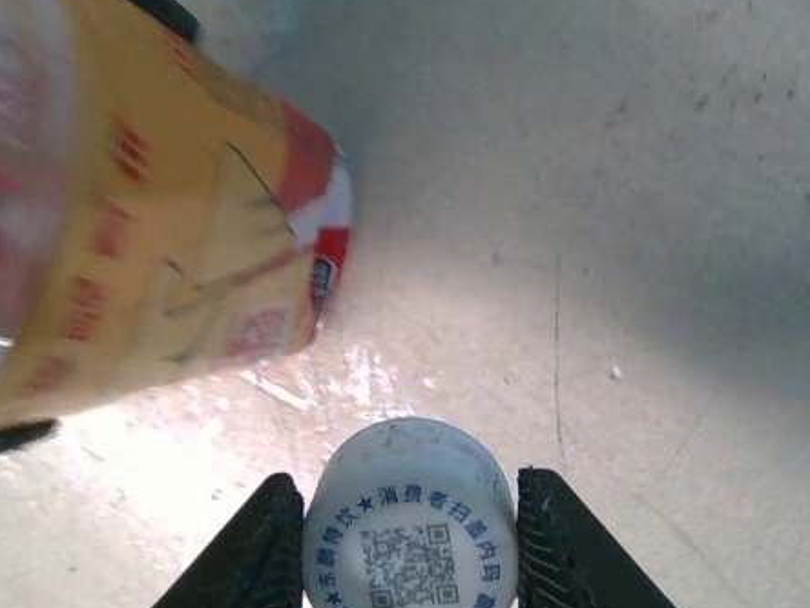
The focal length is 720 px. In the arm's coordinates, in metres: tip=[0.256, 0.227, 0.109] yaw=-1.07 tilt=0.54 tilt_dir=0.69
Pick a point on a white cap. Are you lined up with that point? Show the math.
White cap: pixel (409, 565)
Going straight down, the gripper lands at: (412, 508)
Gap right in the image: about -0.001 m
Gap up in the image: about -0.008 m
Image right, in the arm's axes = (cos(yaw), sin(yaw)) = (cos(-1.07), sin(-1.07)) = (0.480, -0.877)
Image up, in the arm's axes = (-sin(yaw), cos(yaw)) = (0.877, 0.480)
Move = gap right * image right + gap up * image up = -0.001 * (0.480, -0.877) + (-0.008) * (0.877, 0.480) = (-0.007, -0.003) m
New position = tip + move = (0.256, 0.227) + (-0.007, -0.003) = (0.249, 0.224) m
Distance to move = sqrt((-0.007)^2 + (-0.003)^2) = 0.008 m
Lined up (within 0.02 m)? 0.008 < 0.02, so yes
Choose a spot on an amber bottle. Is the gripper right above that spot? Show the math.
Amber bottle: pixel (55, 251)
Going straight down, the gripper lands at: (412, 508)
Gap right in the image: about -0.033 m
Gap up in the image: about 0.033 m
Image right, in the arm's axes = (cos(yaw), sin(yaw)) = (cos(-1.07), sin(-1.07)) = (0.480, -0.877)
Image up, in the arm's axes = (-sin(yaw), cos(yaw)) = (0.877, 0.480)
Move = gap right * image right + gap up * image up = -0.033 * (0.480, -0.877) + 0.033 * (0.877, 0.480) = (0.013, 0.045) m
New position = tip + move = (0.256, 0.227) + (0.013, 0.045) = (0.269, 0.272) m
Distance to move = sqrt(0.013^2 + 0.045^2) = 0.047 m
Lined up (within 0.02 m)? 0.047 >= 0.02, so no
